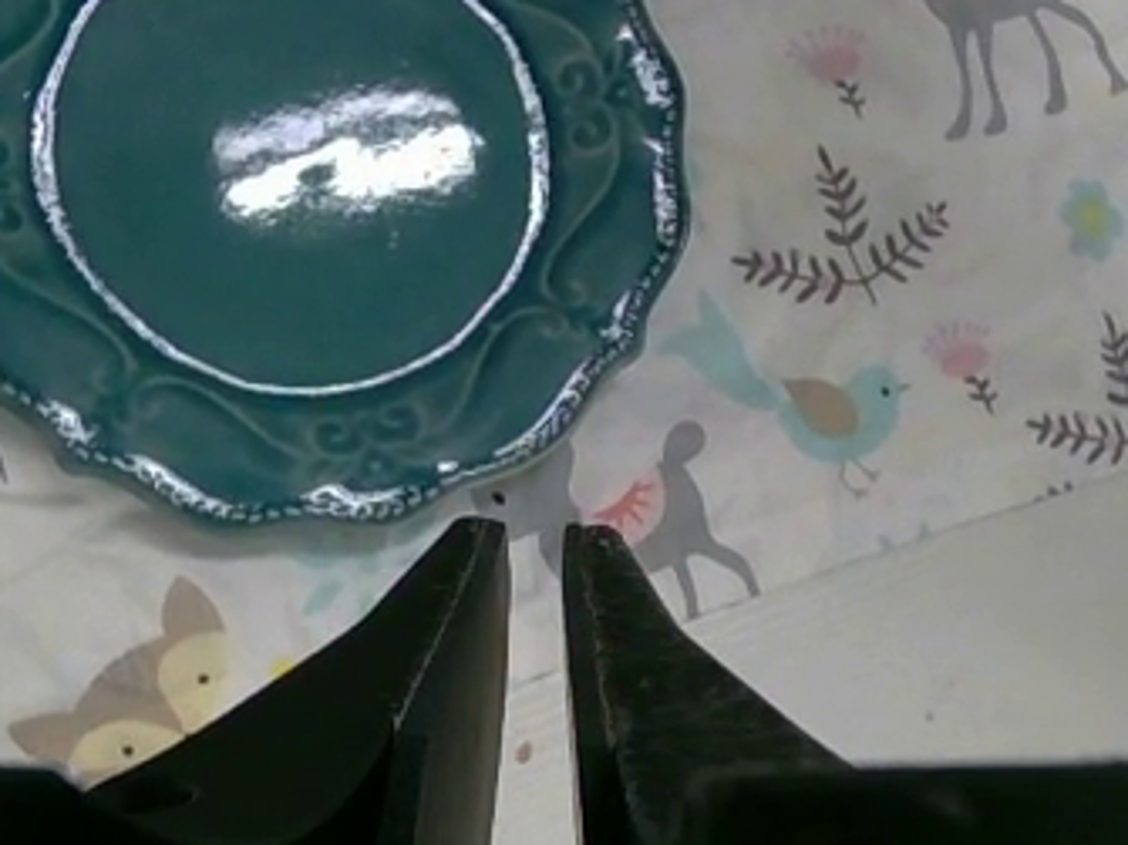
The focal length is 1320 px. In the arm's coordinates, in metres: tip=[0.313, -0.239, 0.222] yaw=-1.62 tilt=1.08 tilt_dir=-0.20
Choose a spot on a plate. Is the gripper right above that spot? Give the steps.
Plate: at (281, 143)
Where the gripper would land: (338, 593)
Offset right in the picture ≈ -0.020 m
Offset up in the picture ≈ 0.119 m
Picture right, in the arm's axes = (cos(yaw), sin(yaw)) = (cos(-1.62), sin(-1.62)) = (-0.049, -0.999)
Picture up, in the arm's axes = (-sin(yaw), cos(yaw)) = (0.999, -0.049)
Move = offset right * picture right + offset up * picture up = -0.020 * (-0.049, -0.999) + 0.119 * (0.999, -0.049) = (0.120, 0.014) m
Target = tip + move = (0.313, -0.239) + (0.120, 0.014) = (0.433, -0.225) m
Distance to move = sqrt(0.120^2 + 0.014^2) = 0.121 m
Lined up (within 0.02 m)? 0.121 >= 0.02, so no
